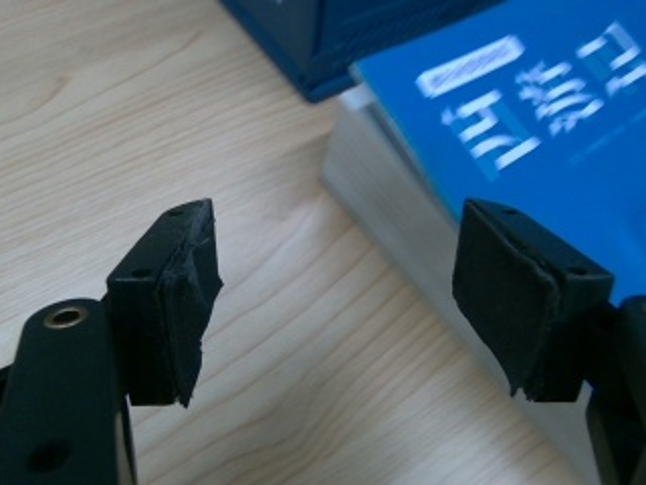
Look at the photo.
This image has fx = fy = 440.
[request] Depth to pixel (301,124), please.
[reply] 18.8 cm.
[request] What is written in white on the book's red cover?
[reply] The cover is actually blue, and the white characters on it are too blurry to read with confidence.
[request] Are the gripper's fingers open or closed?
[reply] Open
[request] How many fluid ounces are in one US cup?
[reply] 8 fluid ounces
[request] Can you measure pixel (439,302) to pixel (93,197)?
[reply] approx 13.1 cm
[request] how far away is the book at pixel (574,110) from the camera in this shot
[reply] Looks like 14.6 cm.
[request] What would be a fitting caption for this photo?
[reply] A gripper's two black fingers hover over a wooden surface beside a thick blue-covered book.
